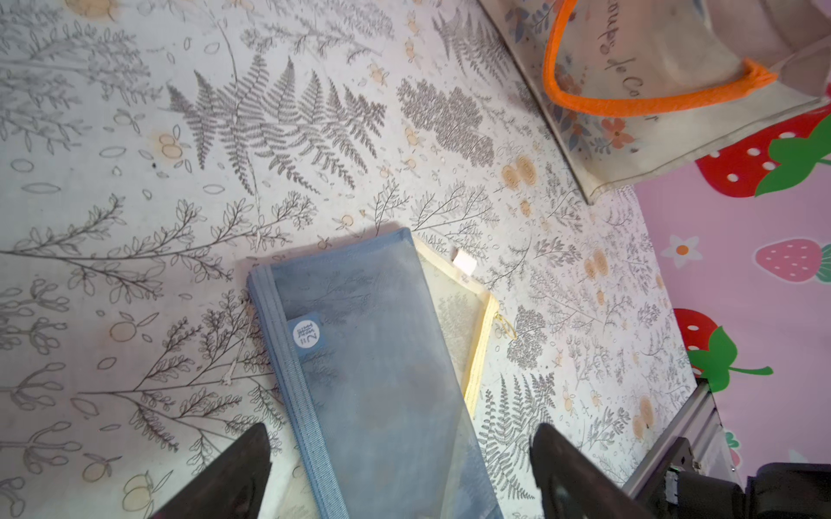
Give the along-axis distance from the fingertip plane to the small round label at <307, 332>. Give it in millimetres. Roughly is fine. Moving straight along its axis, the tool tip reaches the level of the small round label at <307, 332> after 79 millimeters.
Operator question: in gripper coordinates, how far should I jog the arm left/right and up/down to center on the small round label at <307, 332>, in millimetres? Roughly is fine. The sideways and vertical offset from the gripper's axis to the small round label at <307, 332> is 60 millimeters to the left and 23 millimeters down.
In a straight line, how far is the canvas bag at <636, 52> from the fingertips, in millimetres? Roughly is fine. Straight-line range from the fingertips to the canvas bag at <636, 52>: 381 millimeters.
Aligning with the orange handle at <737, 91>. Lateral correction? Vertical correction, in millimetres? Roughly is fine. To point right at the orange handle at <737, 91>, I need to shift 274 millimeters to the right and 103 millimeters up.
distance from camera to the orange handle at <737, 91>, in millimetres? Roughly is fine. Looking through the camera, the orange handle at <737, 91> is about 240 millimeters away.
